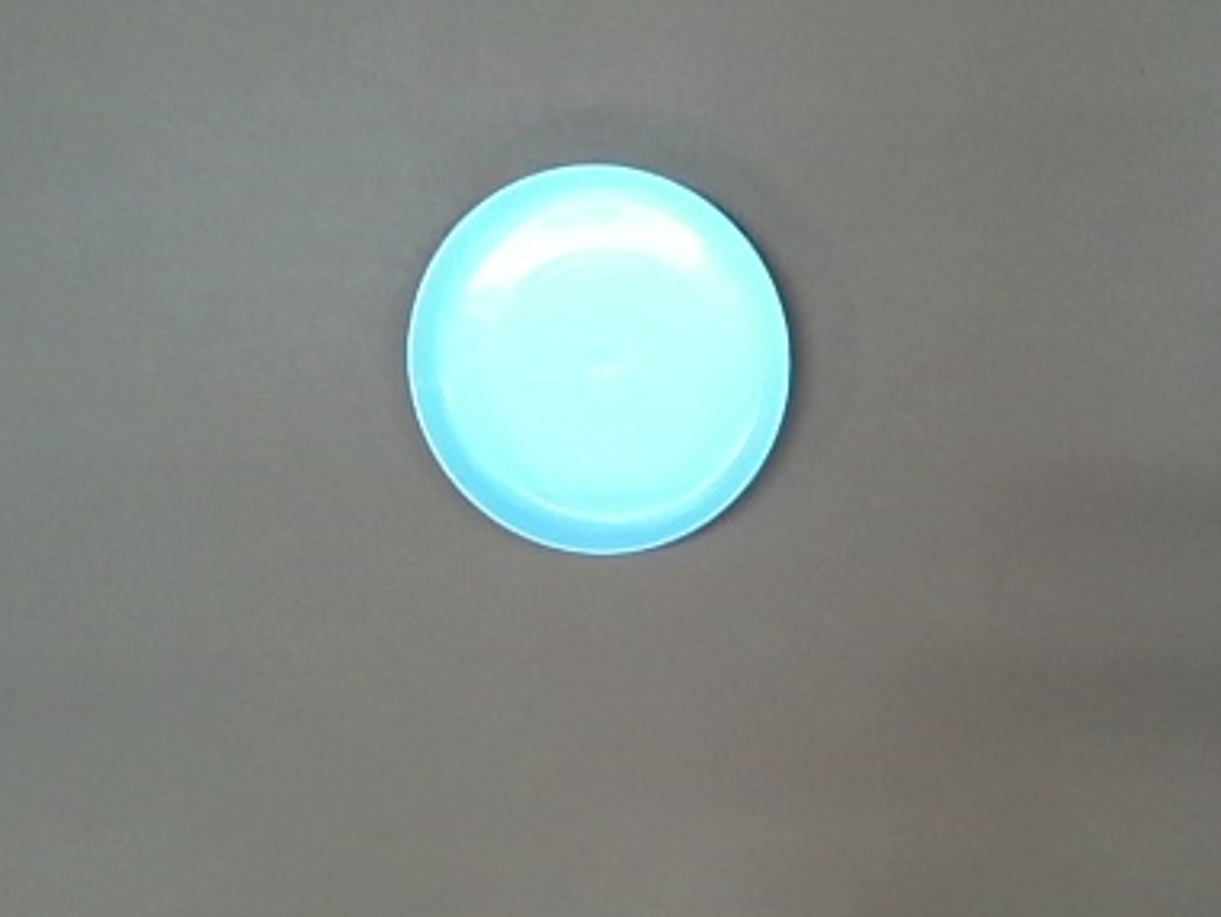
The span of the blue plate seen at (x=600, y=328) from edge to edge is 18.5 cm.
